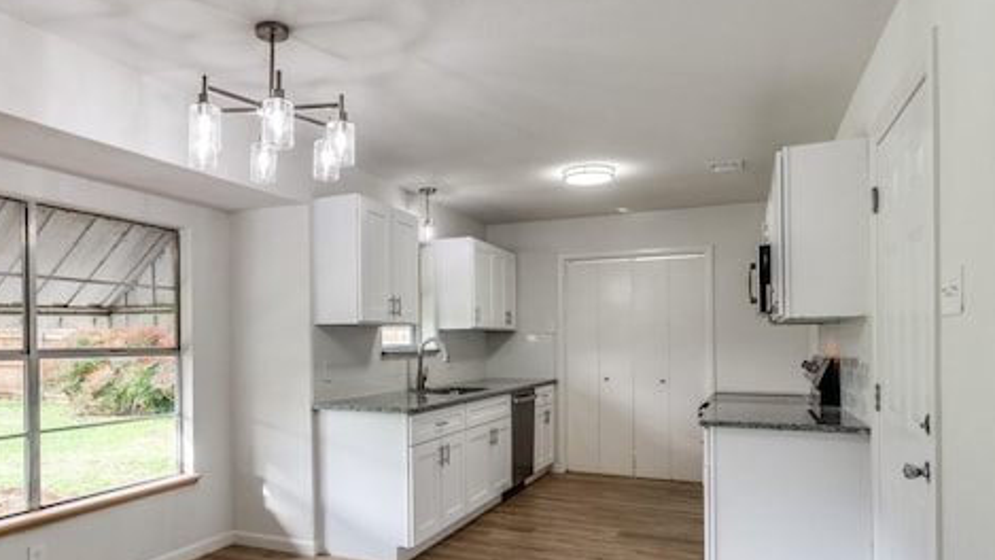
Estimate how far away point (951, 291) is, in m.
1.843
